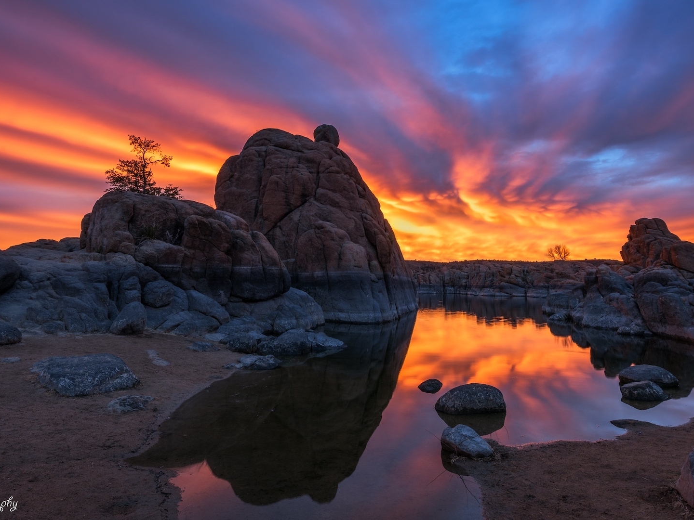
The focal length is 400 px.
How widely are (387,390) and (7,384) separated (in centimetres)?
1180

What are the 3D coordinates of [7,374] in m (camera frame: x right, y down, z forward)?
(-9.47, 3.19, 10.41)

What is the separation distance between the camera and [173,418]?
9813 mm

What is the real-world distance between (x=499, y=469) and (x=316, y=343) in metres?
14.5

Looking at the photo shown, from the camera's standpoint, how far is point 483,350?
25.0m

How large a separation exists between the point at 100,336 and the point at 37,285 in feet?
14.3

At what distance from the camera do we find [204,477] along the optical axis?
23.3 ft

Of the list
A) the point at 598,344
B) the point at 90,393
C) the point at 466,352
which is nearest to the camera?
the point at 90,393

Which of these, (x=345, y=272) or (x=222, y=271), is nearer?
(x=222, y=271)

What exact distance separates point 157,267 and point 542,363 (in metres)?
22.3

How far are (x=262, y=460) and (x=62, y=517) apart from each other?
363 cm

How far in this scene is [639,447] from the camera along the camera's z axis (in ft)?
30.9

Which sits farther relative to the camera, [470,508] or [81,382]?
[81,382]

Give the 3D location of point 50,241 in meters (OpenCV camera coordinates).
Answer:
(-21.39, -1.30, 27.10)

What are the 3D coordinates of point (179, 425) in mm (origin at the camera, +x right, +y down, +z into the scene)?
(-4113, 4048, 9420)

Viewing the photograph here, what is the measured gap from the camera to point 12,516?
5134 millimetres

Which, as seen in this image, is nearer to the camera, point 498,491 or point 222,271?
point 498,491

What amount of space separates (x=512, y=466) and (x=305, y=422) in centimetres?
516

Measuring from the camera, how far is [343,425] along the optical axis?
10.8 m

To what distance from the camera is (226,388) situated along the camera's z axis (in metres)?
13.1

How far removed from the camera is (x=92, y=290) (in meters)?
19.1

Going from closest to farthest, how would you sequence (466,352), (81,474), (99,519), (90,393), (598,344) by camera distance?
1. (99,519)
2. (81,474)
3. (90,393)
4. (466,352)
5. (598,344)

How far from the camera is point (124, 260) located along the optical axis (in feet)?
71.2
